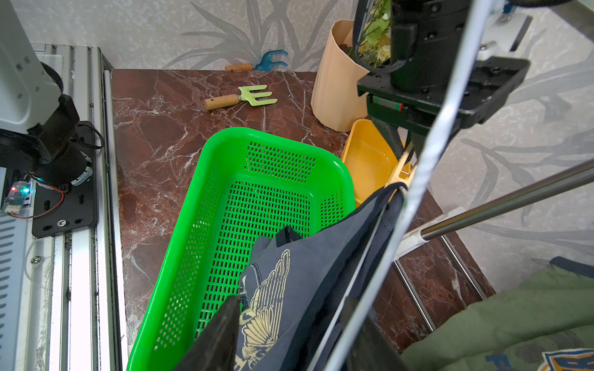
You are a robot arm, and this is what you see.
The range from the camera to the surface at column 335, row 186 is 0.403 meters.
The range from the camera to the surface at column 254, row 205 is 0.411 meters.
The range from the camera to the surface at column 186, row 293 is 0.284 meters.
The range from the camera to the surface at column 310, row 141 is 0.540 meters.
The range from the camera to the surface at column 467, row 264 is 0.504 meters.
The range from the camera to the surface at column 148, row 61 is 0.543 meters.
